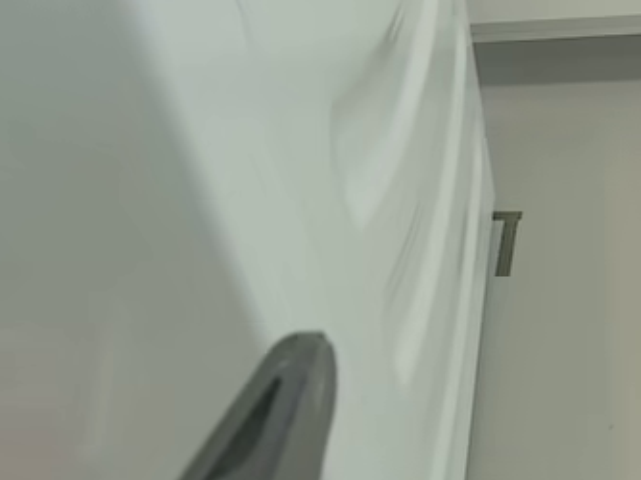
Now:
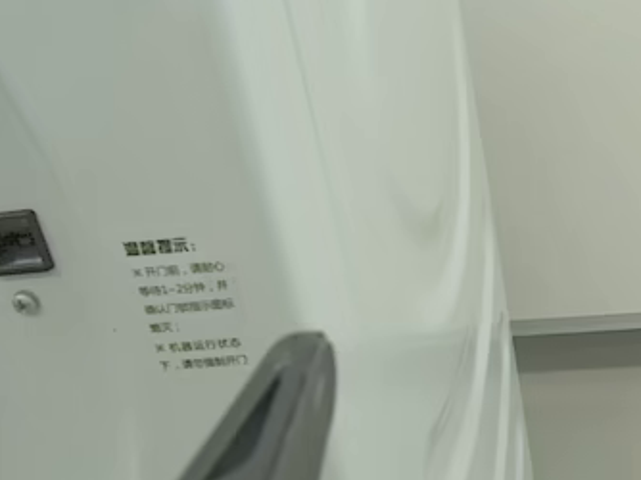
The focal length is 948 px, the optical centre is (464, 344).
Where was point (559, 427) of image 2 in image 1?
[525, 149]
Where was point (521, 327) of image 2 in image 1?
[481, 31]
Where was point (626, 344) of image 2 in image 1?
[603, 59]
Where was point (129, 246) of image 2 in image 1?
out of view
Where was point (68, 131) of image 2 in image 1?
out of view
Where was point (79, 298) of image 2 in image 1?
out of view
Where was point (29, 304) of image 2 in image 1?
out of view
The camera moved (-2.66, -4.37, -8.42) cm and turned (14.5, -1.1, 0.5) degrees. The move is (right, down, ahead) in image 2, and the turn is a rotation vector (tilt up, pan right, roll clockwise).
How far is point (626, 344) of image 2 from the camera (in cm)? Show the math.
Match in image 1: (603, 59)
Lens distortion: small
Without the rotation = (603, 59) rotated by (-14.5, 1.1, -0.5) degrees = (614, 305)
Shift in y = 305 - 344 = -39 px
Pixels from centre = 305 - 344 = -39 px
Depth = (focal length × move down - pixels from centre × move ahead) / shift = (948 × (-4.37) - (-39) × (-8.42)) / (-39) = (-4142.76 - 328.38) / (-39) = -4471.14 / (-39) = 114.6 cm
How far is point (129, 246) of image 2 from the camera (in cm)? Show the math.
Match in image 1: out of view, so can't triangulate
Depth ≈ 28.3 cm
